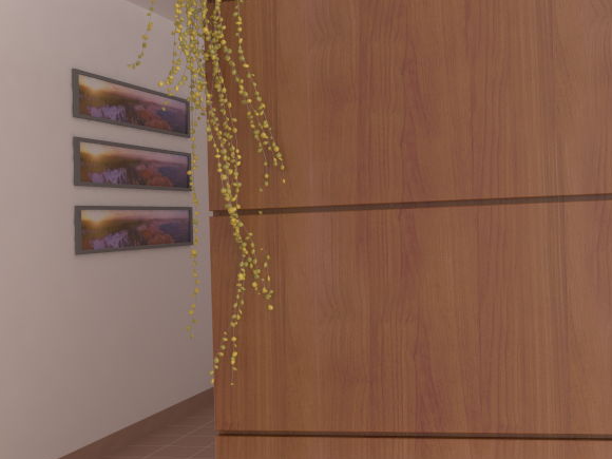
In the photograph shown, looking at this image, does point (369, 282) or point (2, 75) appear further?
point (2, 75)

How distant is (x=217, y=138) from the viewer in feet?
5.73

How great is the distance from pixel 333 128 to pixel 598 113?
1.53ft

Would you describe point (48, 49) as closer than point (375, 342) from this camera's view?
No

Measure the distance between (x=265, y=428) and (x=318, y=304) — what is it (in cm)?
25

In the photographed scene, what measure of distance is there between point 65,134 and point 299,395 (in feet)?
11.1

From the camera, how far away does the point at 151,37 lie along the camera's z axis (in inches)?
225

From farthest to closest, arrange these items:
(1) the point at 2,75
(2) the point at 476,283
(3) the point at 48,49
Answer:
(3) the point at 48,49 → (1) the point at 2,75 → (2) the point at 476,283

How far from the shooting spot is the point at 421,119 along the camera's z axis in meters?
1.63

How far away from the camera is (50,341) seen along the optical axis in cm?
463

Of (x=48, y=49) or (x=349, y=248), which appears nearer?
(x=349, y=248)

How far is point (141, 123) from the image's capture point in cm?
555

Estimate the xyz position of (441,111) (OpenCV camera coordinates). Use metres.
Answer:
(0.24, -0.21, 1.62)

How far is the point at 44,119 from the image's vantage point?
15.1ft

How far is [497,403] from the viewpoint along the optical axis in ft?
5.26

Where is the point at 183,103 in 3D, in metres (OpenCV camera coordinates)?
(-0.79, -0.82, 6.11)

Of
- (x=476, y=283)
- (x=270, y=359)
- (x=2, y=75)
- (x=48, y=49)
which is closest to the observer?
(x=476, y=283)

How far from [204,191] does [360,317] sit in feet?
15.8

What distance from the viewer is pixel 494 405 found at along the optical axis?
5.27 feet

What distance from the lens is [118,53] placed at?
17.4 feet

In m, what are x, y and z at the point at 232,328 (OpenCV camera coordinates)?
(-0.13, 0.18, 1.74)

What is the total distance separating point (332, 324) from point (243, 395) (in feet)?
0.70

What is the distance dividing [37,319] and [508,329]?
3346mm
